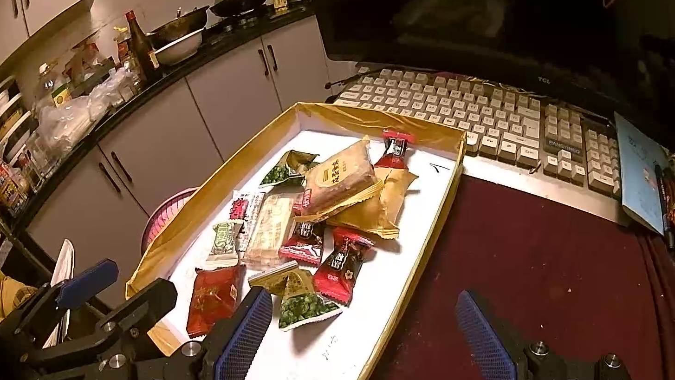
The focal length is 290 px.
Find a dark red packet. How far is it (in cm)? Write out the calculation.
Position in the image: (336, 276)
Edges: (328, 296), (356, 232)
Size in pixels = √((356 − 328)² + (296 − 232)²) = 70 px
Actual size ≈ 5.8 cm
Depth = focal length × actual size ÷ size in pixels = 290 × 5.8 ÷ 70 = 24.0 cm
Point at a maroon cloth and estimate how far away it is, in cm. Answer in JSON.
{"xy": [593, 287], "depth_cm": 19.2}
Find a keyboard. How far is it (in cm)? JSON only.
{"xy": [511, 125], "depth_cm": 30.8}
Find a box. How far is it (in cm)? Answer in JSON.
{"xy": [308, 375], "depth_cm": 17.9}
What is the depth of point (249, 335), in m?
0.091
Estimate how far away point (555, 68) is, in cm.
28.5
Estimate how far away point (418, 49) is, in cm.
37.0
